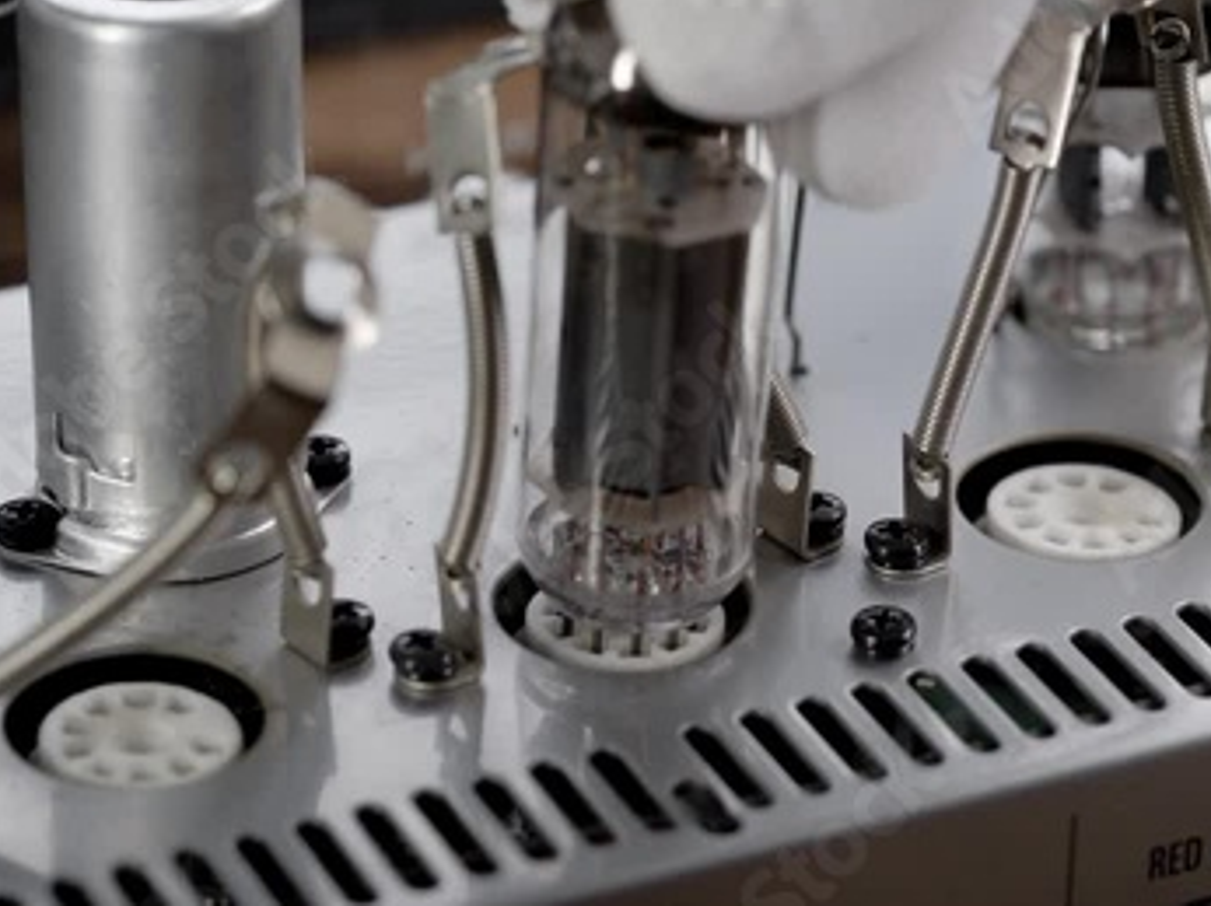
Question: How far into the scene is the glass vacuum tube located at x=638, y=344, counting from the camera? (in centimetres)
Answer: Approximately 50.7 cm.

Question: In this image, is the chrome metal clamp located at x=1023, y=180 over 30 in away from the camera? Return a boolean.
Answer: False

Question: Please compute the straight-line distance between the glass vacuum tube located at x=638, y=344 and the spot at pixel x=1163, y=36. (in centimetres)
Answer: Approximately 7.7 cm.

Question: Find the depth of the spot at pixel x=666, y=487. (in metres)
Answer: Approximately 0.517 m.

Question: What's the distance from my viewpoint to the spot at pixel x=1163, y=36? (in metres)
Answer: Approximately 0.550 m.

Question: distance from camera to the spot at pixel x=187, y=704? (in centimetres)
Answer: Approximately 52.1 cm.

